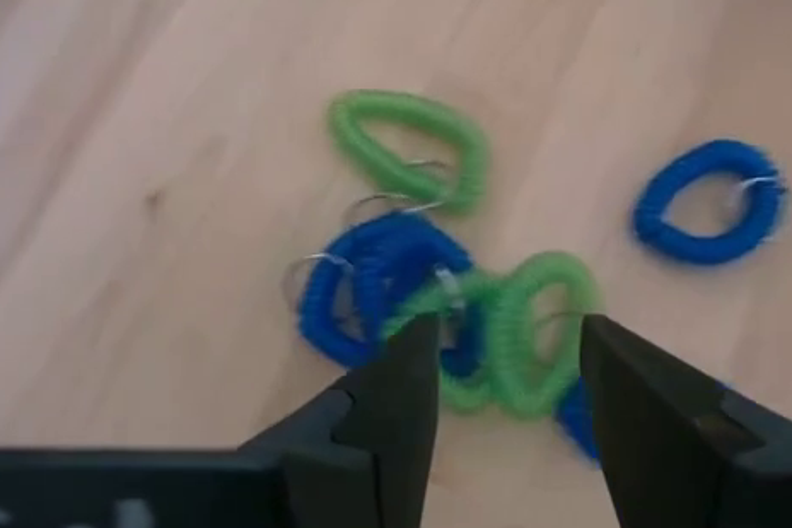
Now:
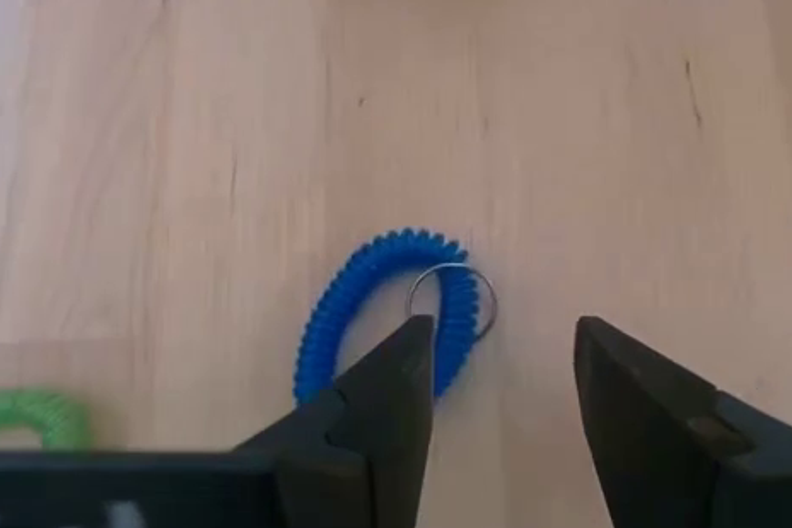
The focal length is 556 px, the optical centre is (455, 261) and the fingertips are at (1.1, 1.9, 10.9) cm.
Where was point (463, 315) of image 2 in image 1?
[762, 224]
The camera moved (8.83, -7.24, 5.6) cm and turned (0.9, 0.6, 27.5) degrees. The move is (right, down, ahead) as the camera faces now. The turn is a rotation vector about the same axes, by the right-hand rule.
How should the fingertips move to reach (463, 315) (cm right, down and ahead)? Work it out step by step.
Same point in image 1: (762, 224)
Lens distortion: small
Without the rotation = (762, 224) rotated by (-0.9, -0.6, -27.5) degrees = (705, 98)
Disparity in x = 705 - 463 = 242 px
Pixels from centre = 705 - 455 = 250 px
Depth = (focal length * move right - pixels from centre * move ahead) / disparity = (556 * 8.83 - 250 * 5.6) / 242 = (4909.48 - 1400) / 242 = 3509.48 / 242 = 14.5 cm
Right of the camera = (x - centre x) * depth / focal length = (463 - 455) * 14.5 / 556 = 0.2 cm
Down from the camera = (y - centre y) * depth / focal length = (315 - 261) * 14.5 / 556 = 1.4 cm
From the fingertips = (right, down, depth) - fingertips = (0.2, 1.4, 14.5) - (1.1, 1.9, 10.9) = (-0.9, -0.5, 3.6) cm
Between the fingers? no
